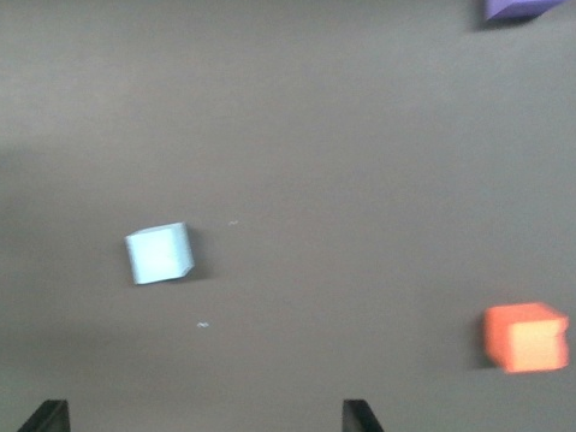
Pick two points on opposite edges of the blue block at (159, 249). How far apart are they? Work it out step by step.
Actual size: about 6.9 cm
Opposite edges: (154, 226), (166, 280)
Size in pixels = sqrt((166 - 154)^2 + (280 - 226)^2) = 55 px
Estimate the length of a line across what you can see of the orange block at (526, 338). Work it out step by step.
Actual size: about 8.6 cm
Opposite edges: (524, 304), (528, 372)
Size in pixels = sqrt((528 - 524)^2 + (372 - 304)^2) = 68 px
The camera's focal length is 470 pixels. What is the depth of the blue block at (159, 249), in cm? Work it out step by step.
Depth = focal length * actual size / size in pixels = 470 * 6.9 / 55 = 59.0 cm
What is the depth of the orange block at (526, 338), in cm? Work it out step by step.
Depth = focal length * actual size / size in pixels = 470 * 8.6 / 68 = 59.4 cm
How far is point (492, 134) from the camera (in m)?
0.57
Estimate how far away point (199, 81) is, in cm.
59.1
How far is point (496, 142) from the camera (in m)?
0.57
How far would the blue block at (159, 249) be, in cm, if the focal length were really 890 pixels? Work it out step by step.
Depth = focal length * actual size / size in pixels = 890 * 6.9 / 55 = 111.7 cm
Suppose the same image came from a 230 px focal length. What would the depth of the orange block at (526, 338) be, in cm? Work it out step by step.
Depth = focal length * actual size / size in pixels = 230 * 8.6 / 68 = 29.1 cm
